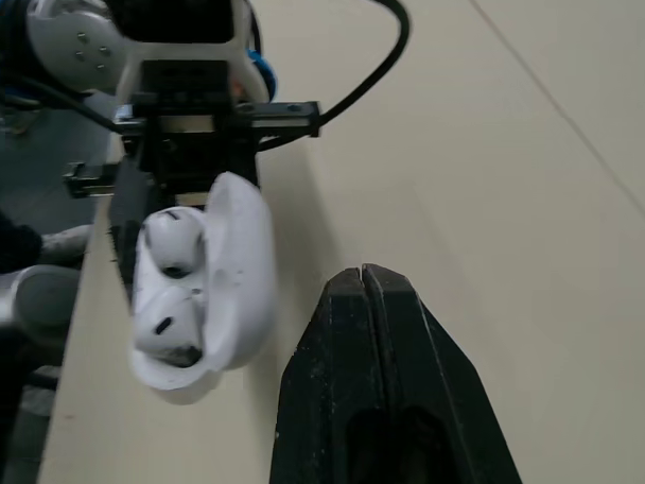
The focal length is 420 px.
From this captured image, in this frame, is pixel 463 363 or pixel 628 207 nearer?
pixel 463 363

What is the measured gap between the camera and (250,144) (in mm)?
167

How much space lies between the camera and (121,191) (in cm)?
15.2

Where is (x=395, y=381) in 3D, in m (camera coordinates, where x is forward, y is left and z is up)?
(0.062, -0.011, -0.021)

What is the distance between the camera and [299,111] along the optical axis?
16.6cm

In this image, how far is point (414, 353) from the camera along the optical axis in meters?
0.065

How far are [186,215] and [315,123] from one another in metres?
0.082

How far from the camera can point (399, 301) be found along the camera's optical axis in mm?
73

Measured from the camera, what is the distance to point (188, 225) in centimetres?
10.4

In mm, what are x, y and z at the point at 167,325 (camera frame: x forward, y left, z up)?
(93, 35, -18)

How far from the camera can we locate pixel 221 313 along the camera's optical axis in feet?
0.293

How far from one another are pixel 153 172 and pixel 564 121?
0.333 metres

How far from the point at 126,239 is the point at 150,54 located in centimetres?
7.1

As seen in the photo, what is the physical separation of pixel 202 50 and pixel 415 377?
14.7 centimetres

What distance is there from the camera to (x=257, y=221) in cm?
9.7

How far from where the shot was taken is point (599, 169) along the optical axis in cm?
31.0

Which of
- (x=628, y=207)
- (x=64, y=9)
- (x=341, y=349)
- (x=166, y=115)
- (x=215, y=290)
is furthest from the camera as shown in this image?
(x=628, y=207)

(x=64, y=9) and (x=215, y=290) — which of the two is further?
(x=64, y=9)

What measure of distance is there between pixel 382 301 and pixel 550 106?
0.359 m

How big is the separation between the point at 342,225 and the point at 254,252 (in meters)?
0.198

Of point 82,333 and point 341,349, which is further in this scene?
point 82,333

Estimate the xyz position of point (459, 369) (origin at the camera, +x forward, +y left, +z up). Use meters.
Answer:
(0.065, -0.022, -0.020)

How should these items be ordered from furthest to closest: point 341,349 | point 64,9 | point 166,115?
point 64,9, point 166,115, point 341,349
